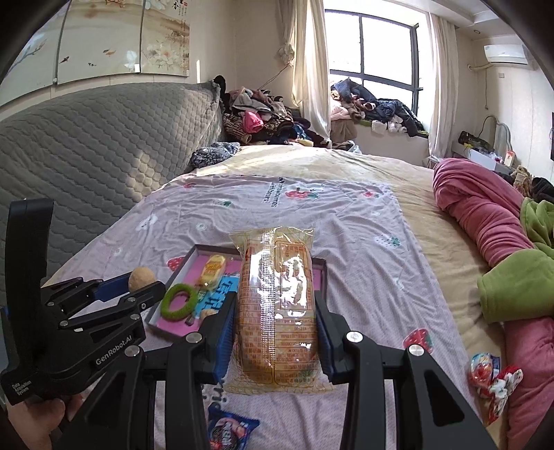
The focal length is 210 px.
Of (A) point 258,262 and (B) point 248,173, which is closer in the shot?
(A) point 258,262

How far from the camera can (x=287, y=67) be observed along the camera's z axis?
1859 mm

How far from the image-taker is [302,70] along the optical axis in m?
1.820

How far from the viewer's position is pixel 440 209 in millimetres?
676

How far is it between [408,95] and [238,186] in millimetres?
3324

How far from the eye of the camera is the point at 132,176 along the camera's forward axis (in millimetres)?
763

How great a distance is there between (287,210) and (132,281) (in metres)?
0.518

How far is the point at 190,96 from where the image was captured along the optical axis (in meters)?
1.121

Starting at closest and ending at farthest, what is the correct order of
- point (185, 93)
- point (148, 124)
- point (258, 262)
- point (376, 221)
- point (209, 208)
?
point (258, 262)
point (376, 221)
point (209, 208)
point (148, 124)
point (185, 93)

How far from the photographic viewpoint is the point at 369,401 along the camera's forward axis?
0.043 metres

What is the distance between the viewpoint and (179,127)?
1037mm

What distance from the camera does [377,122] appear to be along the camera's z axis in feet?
6.955

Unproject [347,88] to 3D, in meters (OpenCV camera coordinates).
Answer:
(0.955, -2.032, 2.158)

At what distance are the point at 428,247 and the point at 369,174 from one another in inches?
24.57

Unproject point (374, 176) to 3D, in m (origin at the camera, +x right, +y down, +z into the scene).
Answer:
(0.515, -0.340, 0.977)

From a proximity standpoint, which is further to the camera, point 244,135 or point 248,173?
point 244,135

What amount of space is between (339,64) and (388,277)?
336.0 cm
